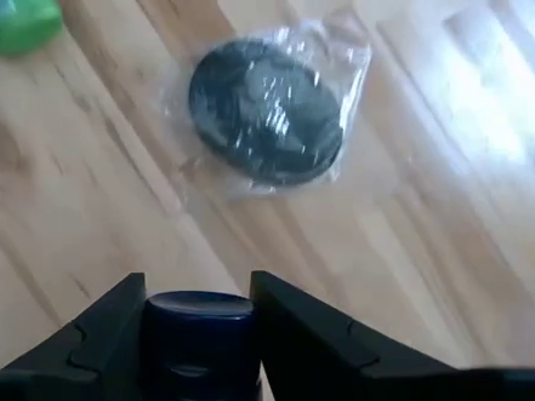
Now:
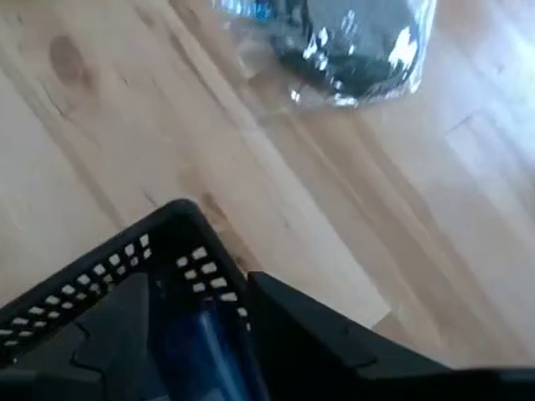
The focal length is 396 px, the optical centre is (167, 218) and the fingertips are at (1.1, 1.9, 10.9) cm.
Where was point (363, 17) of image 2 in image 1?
[288, 109]
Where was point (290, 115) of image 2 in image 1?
[218, 202]
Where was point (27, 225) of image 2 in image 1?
out of view
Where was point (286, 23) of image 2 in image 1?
[218, 115]
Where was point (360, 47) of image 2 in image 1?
[286, 140]
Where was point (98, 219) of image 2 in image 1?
[29, 305]
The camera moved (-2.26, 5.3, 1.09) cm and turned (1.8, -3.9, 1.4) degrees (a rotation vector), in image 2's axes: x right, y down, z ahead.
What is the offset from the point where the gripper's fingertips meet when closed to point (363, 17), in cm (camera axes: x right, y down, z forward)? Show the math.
Same point in image 1: (288, 109)
Lens distortion: small
Without the rotation = (288, 109) rotated by (-1.8, 3.9, -1.4) degrees = (314, 117)
Shift in y = 117 - 17 = 100 px
Pixels from centre = 117 - 218 = -101 px
Depth = (focal length * move down - pixels from centre * move ahead) / shift = (396 * 5.3 - (-101) * 1.09) / 100 = (2098.8 - (-110.09)) / 100 = 2208.89 / 100 = 22.1 cm
Right of the camera ≈ 11.1 cm
Down from the camera ≈ -11.4 cm
From the fingertips = (right, down, depth) - fingertips = (11.1, -11.4, 22.1) - (1.1, 1.9, 10.9) = (10.0, -13.3, 11.2) cm
Between the fingers? no
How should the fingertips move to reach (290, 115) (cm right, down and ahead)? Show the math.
Same point in image 1: (218, 202)
Lens distortion: small
Without the rotation = (218, 202) rotated by (-1.8, 3.9, -1.4) degrees = (245, 213)
Shift in y = 213 - 115 = 98 px
Pixels from centre = 213 - 218 = -5 px
Depth = (focal length * move down - pixels from centre * move ahead) / shift = (396 * 5.3 - (-5) * 1.09) / 98 = (2098.8 - (-5.45)) / 98 = 2104.25 / 98 = 21.5 cm
Right of the camera = (x - centre x) * depth / focal length = (290 - 167) * 21.5 / 396 = 6.7 cm
Down from the camera = (y - centre y) * depth / focal length = (115 - 218) * 21.5 / 396 = -5.6 cm
From the fingertips = (right, down, depth) - fingertips = (6.7, -5.6, 21.5) - (1.1, 1.9, 10.9) = (5.6, -7.5, 10.6) cm
Between the fingers? no
